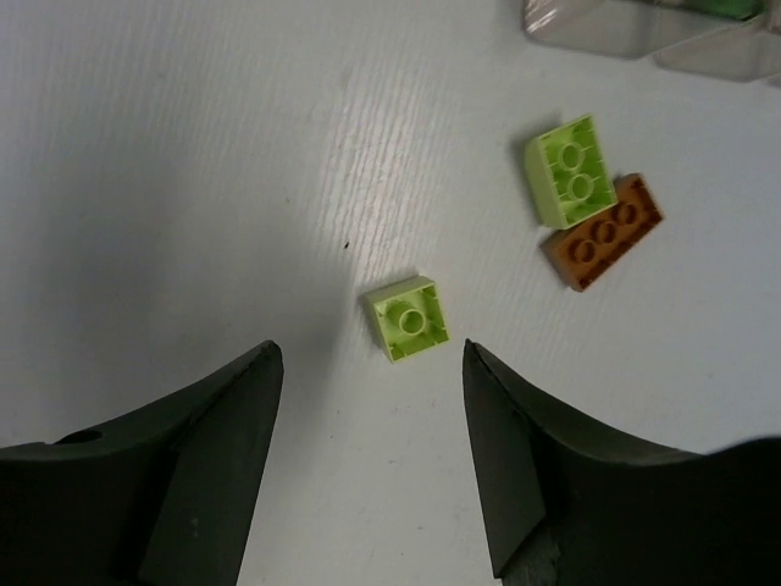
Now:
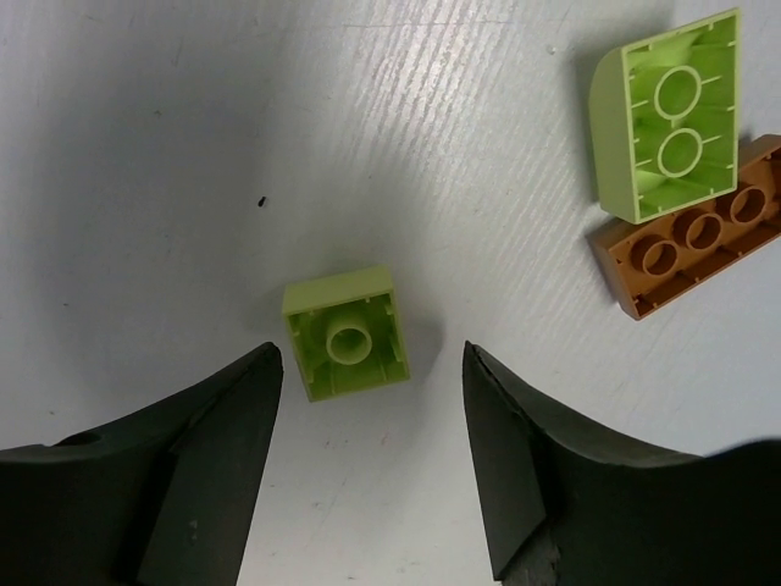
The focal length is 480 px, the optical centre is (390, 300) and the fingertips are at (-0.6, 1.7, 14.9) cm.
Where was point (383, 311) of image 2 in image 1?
[430, 299]
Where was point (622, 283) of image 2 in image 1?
[568, 271]
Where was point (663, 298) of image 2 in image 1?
[594, 276]
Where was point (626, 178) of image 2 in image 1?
[555, 204]
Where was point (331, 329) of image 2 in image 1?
[400, 312]
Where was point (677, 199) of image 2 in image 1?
[587, 213]
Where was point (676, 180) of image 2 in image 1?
[583, 203]
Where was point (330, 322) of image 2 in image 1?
[399, 308]
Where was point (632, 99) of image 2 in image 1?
[548, 162]
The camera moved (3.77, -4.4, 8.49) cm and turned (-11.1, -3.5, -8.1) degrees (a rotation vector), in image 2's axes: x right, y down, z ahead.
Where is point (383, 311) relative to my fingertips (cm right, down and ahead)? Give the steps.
Same point in image 1: (430, 299)
Lens distortion: small
Corrected for the turn = (430, 299) rotated by (11.1, 3.5, 8.1) degrees = (467, 213)
Shift in y = 213 − 311 = -98 px
Pixels from centre = 213 − 300 = -87 px
Depth = (focal length × move down − pixels from centre × move ahead) / shift = (480 × (-4.4) − (-87) × 8.49) / (-98) = (-2112 − (-738.63)) / (-98) = -1373.37 / (-98) = 14.0 cm
Right of the camera = (x − centre x) × depth / focal length = (383 − 390) × 14.0 / 480 = -0.2 cm
Down from the camera = (y − centre y) × depth / focal length = (311 − 300) × 14.0 / 480 = 0.3 cm
From the fingertips = (right, down, depth) − fingertips = (-0.2, 0.3, 14.0) − (-0.6, 1.7, 14.9) = (0.4, -1.4, -0.9) cm
Would closing now pinch that exact spot? maybe
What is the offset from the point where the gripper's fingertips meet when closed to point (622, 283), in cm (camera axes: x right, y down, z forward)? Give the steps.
Same point in image 1: (568, 271)
Lens distortion: small
Corrected for the turn = (568, 271) rotated by (11.1, 3.5, 8.1) degrees = (617, 203)
Shift in y = 203 − 283 = -80 px
Pixels from centre = 203 − 300 = -97 px
Depth = (focal length × move down − pixels from centre × move ahead) / shift = (480 × (-4.4) − (-97) × 8.49) / (-80) = (-2112 − (-823.53)) / (-80) = -1288.47 / (-80) = 16.1 cm
Right of the camera = (x − centre x) × depth / focal length = (622 − 390) × 16.1 / 480 = 7.8 cm
Down from the camera = (y − centre y) × depth / focal length = (283 − 300) × 16.1 / 480 = -0.6 cm
From the fingertips = (right, down, depth) − fingertips = (7.8, -0.6, 16.1) − (-0.6, 1.7, 14.9) = (8.4, -2.3, 1.2) cm
Would closing now pinch that exact spot? no
